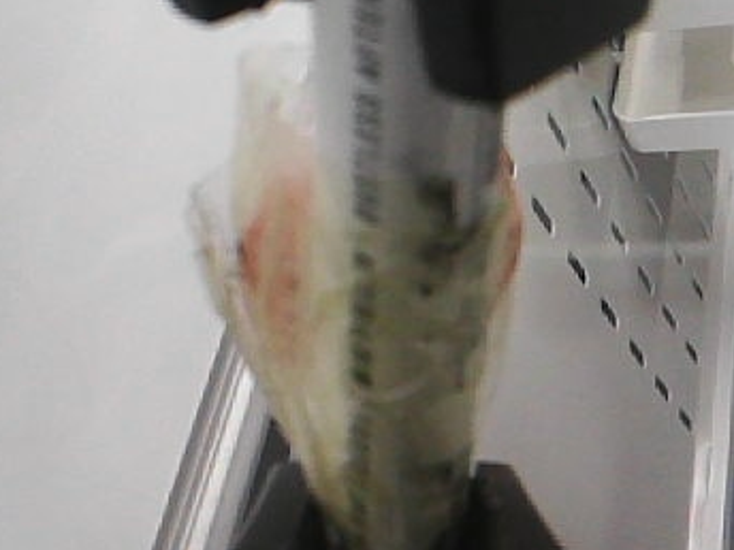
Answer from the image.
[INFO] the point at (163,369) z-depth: 20 cm
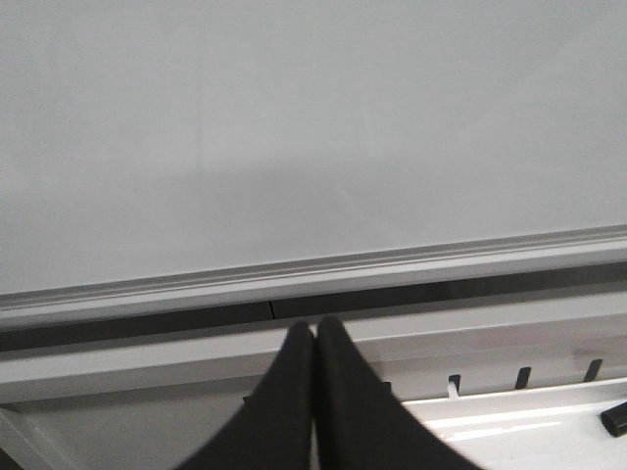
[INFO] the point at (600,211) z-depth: 24 cm
